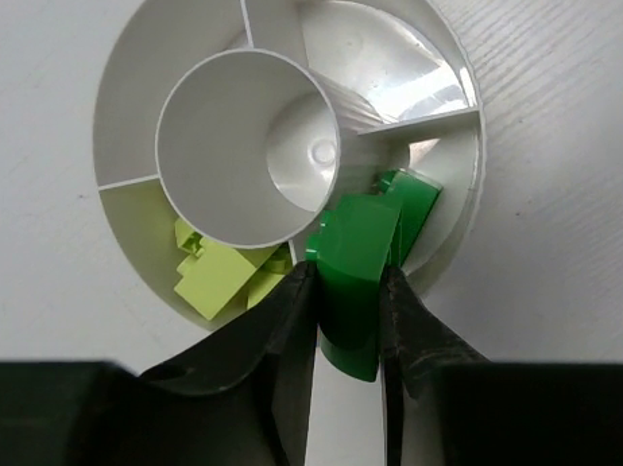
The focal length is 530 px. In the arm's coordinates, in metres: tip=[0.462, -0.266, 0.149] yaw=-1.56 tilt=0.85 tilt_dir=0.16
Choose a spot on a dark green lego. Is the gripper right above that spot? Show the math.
Dark green lego: pixel (351, 240)
Where the gripper would land: (349, 274)
Offset right in the image ≈ 0.002 m
Offset up in the image ≈ 0.010 m
Image right, in the arm's axes = (cos(yaw), sin(yaw)) = (cos(-1.56), sin(-1.56)) = (0.011, -1.000)
Image up, in the arm's axes = (-sin(yaw), cos(yaw)) = (1.000, 0.011)
Move = offset right × image right + offset up × image up = 0.002 × (0.011, -1.000) + 0.010 × (1.000, 0.011) = (0.010, -0.002) m
Target = tip + move = (0.462, -0.266) + (0.010, -0.002) = (0.472, -0.268) m
Length of the move = √(0.010² + (-0.002)²) = 0.010 m
Lined up (within 0.02 m)? 0.010 < 0.02, so yes
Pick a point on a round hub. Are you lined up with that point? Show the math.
Round hub: pixel (238, 143)
Where the gripper would land: (349, 274)
Offset right in the image ≈ -0.061 m
Offset up in the image ≈ 0.043 m
Image right, in the arm's axes = (cos(yaw), sin(yaw)) = (cos(-1.56), sin(-1.56)) = (0.011, -1.000)
Image up, in the arm's axes = (-sin(yaw), cos(yaw)) = (1.000, 0.011)
Move = offset right × image right + offset up × image up = -0.061 × (0.011, -1.000) + 0.043 × (1.000, 0.011) = (0.042, 0.061) m
Target = tip + move = (0.462, -0.266) + (0.042, 0.061) = (0.504, -0.205) m
Length of the move = √(0.042² + 0.061²) = 0.074 m
Lined up (within 0.02 m)? 0.074 ≥ 0.02, so no
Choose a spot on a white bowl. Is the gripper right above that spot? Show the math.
White bowl: pixel (150, 61)
Where the gripper would land: (349, 274)
Offset right in the image ≈ -0.092 m
Offset up in the image ≈ 0.076 m
Image right, in the arm's axes = (cos(yaw), sin(yaw)) = (cos(-1.56), sin(-1.56)) = (0.011, -1.000)
Image up, in the arm's axes = (-sin(yaw), cos(yaw)) = (1.000, 0.011)
Move = offset right × image right + offset up × image up = -0.092 × (0.011, -1.000) + 0.076 × (1.000, 0.011) = (0.075, 0.093) m
Target = tip + move = (0.462, -0.266) + (0.075, 0.093) = (0.537, -0.173) m
Length of the move = √(0.075² + 0.093²) = 0.119 m
Lined up (within 0.02 m)? 0.119 ≥ 0.02, so no
